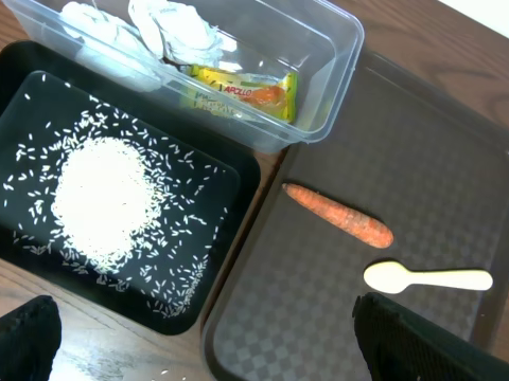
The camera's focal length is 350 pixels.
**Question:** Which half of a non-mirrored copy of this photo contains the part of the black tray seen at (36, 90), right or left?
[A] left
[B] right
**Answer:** A

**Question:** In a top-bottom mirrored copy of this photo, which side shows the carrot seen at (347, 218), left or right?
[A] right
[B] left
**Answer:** A

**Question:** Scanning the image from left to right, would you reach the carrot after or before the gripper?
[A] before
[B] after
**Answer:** B

